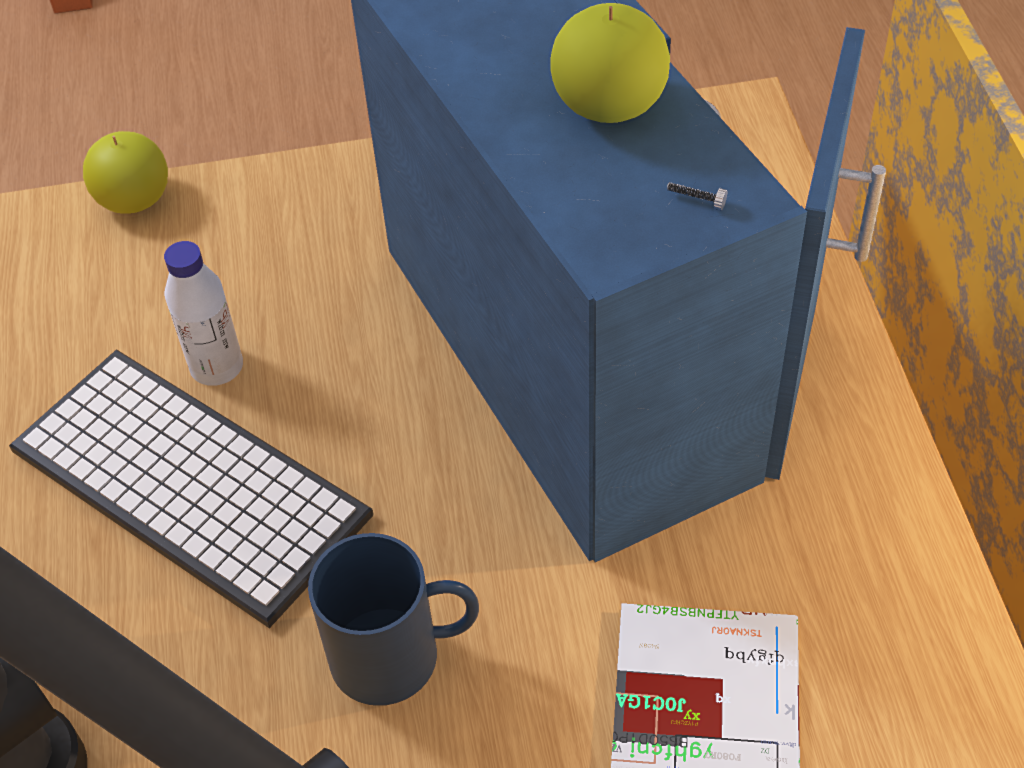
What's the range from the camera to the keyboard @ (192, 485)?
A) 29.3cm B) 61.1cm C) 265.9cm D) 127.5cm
D) 127.5cm
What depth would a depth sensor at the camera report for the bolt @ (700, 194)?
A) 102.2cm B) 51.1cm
A) 102.2cm
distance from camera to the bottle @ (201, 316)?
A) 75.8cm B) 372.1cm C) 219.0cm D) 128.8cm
D) 128.8cm
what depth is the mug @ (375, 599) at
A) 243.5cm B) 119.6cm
B) 119.6cm
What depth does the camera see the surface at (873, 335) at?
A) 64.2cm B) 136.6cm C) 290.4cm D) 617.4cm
B) 136.6cm
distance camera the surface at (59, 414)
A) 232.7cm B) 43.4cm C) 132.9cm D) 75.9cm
C) 132.9cm
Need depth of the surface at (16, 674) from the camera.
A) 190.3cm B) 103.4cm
B) 103.4cm
